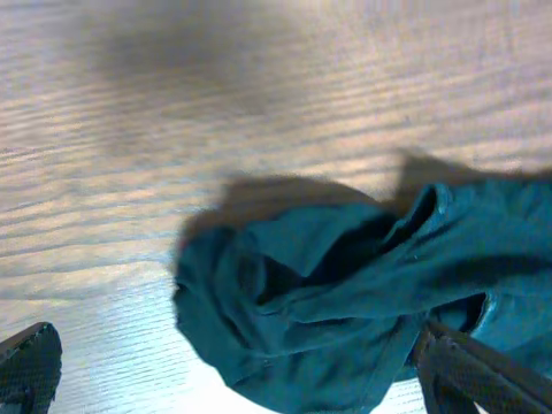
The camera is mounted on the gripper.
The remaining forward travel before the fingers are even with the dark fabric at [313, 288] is 126 mm.
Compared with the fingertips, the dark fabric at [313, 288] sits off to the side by 54 mm to the right.
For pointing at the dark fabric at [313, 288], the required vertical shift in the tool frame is down.
